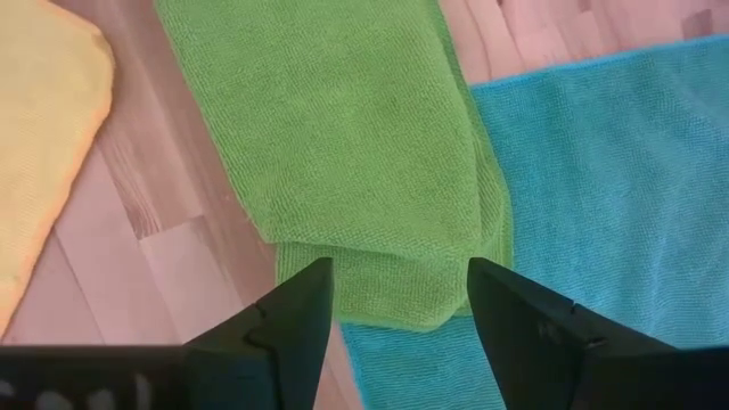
camera view, up or down, to get the fingers pointed at the cloth near (57, 64)
Reply in plain English.
Answer:
Go up to aim at the cloth near (57, 64).
Measure the sideways offset of the green towel near (325, 80) from the jaws. A rough figure will do. Reply in plain English.
Answer:
Roughly 3cm left.
Along the gripper's own up/down axis, how far is the green towel near (325, 80) from the gripper's pointing line? A rough figure will do. Reply in plain English.
Answer:
Offset is 5cm up.
The teal microfiber towel near (608, 125) — how much sideways and how much up or down to line up? A rough figure will do. Reply in plain English.
Answer:
Translate 14cm right and 2cm up.
Is the cloth near (57, 64) right of the gripper or left of it? Reply in plain English.
Answer:
Left, as far as I can tell.
